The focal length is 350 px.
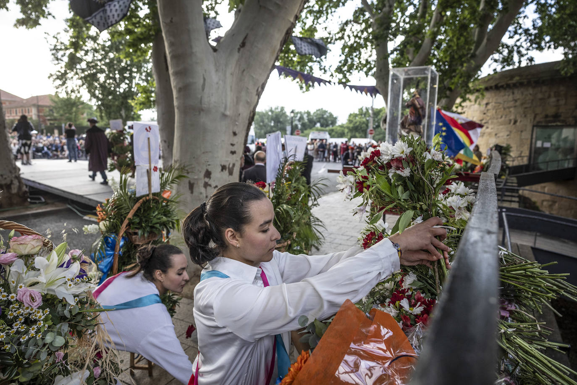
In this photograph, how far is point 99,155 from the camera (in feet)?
33.0

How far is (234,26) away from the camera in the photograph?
404 cm

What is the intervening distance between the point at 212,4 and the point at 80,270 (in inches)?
301

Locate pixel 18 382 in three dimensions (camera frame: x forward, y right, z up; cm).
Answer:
(123, -95, -67)

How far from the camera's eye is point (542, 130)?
1673 cm

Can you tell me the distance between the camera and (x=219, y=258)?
1.58 m

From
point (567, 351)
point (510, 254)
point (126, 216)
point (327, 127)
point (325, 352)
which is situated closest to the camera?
point (325, 352)

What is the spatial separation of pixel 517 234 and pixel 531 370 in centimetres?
992

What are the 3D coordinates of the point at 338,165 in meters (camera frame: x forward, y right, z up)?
(25.66, 3.70, 2.00)

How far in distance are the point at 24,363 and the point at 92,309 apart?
27 cm

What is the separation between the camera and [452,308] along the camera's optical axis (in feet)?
1.43

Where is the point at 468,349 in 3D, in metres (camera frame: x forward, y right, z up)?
(0.38, 0.20, -0.17)

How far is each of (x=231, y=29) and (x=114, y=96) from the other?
2647 cm

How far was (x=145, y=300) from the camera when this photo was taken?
2391mm

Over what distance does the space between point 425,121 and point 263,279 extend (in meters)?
10.2

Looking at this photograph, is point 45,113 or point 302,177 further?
point 45,113

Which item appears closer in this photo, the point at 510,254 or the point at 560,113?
the point at 510,254

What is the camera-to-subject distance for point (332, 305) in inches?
47.6

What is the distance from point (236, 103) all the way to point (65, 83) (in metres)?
27.3

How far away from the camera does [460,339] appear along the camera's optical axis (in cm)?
39

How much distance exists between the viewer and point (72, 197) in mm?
8125

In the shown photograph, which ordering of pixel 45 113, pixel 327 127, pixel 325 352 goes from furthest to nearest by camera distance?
pixel 327 127
pixel 45 113
pixel 325 352
